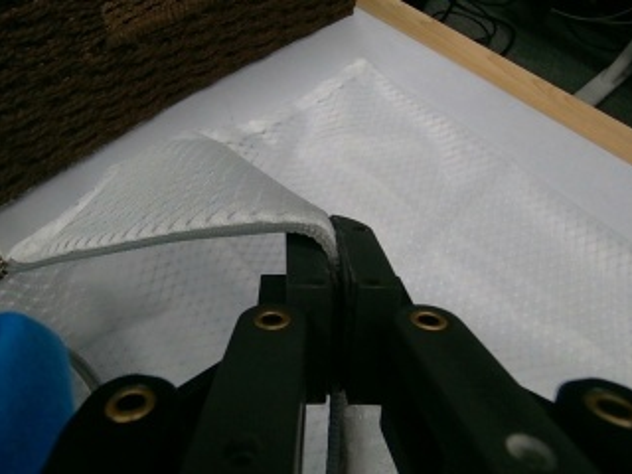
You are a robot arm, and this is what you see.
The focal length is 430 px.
For this image, determine the depth of the point at [599, 230].
[A] 3.9 cm [B] 14.5 cm [C] 27.9 cm [D] 7.5 cm
[C] 27.9 cm

For this image, determine the depth of the point at [370, 36].
[A] 67.9 cm [B] 36.5 cm
[B] 36.5 cm

For this image, determine the depth of the point at [453, 32].
[A] 150.3 cm [B] 78.7 cm [C] 41.2 cm
[C] 41.2 cm

For this image, determine the depth of the point at [58, 273].
[A] 22.2 cm [B] 9.3 cm [C] 14.3 cm [D] 6.0 cm
[A] 22.2 cm

For this image, determine the depth of the point at [87, 182].
[A] 43.5 cm [B] 26.0 cm
[B] 26.0 cm

For this image, determine the depth of the point at [376, 239].
[A] 6.4 cm [B] 26.2 cm [C] 16.3 cm [D] 10.2 cm
[D] 10.2 cm

